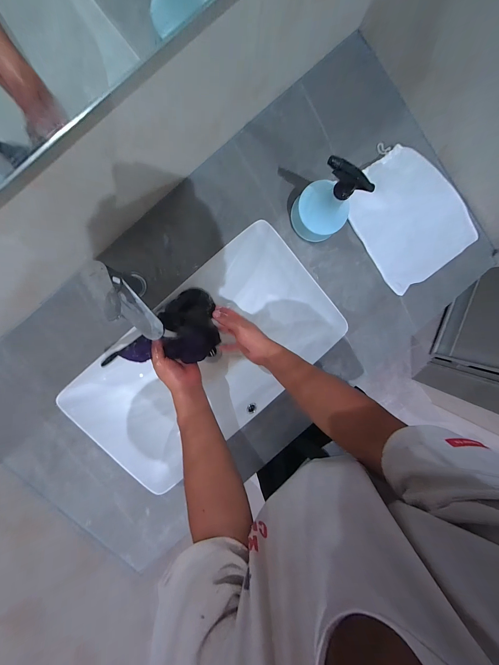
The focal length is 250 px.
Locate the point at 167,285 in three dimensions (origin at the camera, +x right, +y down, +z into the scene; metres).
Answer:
(-0.176, -0.101, 0.537)

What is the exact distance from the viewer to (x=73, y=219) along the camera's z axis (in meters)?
0.389

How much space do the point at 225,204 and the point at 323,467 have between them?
0.540 metres

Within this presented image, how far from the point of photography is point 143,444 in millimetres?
636

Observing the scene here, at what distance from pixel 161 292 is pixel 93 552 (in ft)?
1.944

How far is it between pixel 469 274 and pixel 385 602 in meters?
0.705

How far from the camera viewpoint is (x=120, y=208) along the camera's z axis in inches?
17.48

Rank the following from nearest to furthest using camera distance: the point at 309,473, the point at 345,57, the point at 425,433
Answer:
the point at 425,433
the point at 309,473
the point at 345,57

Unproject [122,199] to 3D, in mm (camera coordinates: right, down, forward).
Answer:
(-214, -225, 424)

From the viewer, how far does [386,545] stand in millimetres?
236

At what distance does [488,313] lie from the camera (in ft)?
3.341

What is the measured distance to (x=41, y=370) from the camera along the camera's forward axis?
53.2cm

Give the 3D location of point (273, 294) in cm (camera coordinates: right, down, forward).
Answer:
(6.4, -10.1, 65.9)

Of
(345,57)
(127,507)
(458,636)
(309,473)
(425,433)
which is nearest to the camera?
(458,636)

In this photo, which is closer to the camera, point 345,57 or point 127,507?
point 345,57

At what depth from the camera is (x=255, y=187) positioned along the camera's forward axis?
0.529 metres

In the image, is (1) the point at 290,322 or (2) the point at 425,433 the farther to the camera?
(1) the point at 290,322

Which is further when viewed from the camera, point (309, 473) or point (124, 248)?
point (124, 248)

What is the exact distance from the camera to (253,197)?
534 mm

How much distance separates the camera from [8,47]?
389 mm

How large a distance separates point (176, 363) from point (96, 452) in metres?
0.294

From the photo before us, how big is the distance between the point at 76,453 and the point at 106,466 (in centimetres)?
7.2

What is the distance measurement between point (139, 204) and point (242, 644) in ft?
2.015
